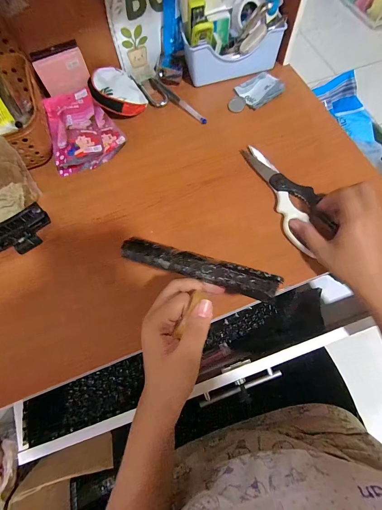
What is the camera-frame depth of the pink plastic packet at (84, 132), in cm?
41.9
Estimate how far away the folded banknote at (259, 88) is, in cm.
44.3
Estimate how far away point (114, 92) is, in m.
0.418
